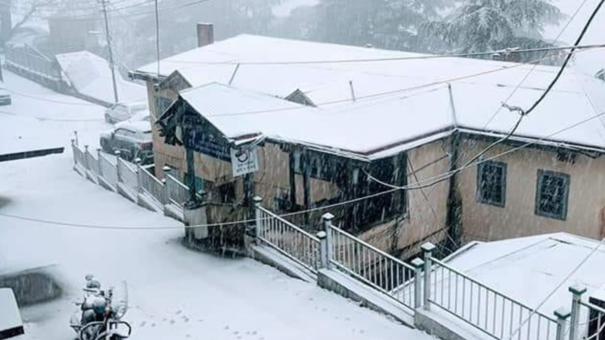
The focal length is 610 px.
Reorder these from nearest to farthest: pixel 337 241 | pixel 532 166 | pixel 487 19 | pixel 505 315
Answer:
pixel 505 315
pixel 337 241
pixel 532 166
pixel 487 19

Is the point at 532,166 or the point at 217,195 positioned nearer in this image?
the point at 532,166

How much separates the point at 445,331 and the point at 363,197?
5.68 metres

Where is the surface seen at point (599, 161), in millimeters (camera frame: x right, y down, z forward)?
(6414, -186, 13390)

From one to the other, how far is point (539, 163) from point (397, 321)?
662 centimetres

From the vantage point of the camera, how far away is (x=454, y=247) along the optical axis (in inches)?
630

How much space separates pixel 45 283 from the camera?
1164 cm

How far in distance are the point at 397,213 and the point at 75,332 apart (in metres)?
7.67

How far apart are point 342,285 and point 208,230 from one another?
3.93m

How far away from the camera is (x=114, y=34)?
199 ft

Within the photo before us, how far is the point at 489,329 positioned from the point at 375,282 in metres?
2.21

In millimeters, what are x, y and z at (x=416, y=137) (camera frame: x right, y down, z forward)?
(2540, -730, 13745)

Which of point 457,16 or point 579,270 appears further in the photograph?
point 457,16

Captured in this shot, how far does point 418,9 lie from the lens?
40.8 m

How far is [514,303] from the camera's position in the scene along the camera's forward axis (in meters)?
8.35

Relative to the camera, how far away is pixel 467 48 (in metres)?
30.4

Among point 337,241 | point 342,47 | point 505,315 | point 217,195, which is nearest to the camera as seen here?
point 505,315

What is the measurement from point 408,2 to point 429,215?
1120 inches

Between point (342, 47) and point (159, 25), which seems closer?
point (342, 47)

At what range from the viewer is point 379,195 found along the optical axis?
14333 mm

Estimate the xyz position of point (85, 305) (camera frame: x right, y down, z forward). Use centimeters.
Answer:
(-306, 192, 860)

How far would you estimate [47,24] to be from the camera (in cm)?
6374

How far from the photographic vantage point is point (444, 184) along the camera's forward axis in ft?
50.8
